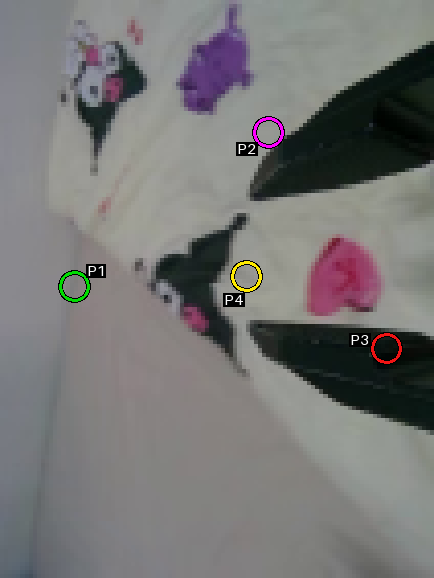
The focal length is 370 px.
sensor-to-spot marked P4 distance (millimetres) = 389
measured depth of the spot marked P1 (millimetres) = 911
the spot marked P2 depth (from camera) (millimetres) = 366
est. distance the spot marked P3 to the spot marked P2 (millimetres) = 343
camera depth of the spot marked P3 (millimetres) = 68
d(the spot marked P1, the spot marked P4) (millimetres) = 644
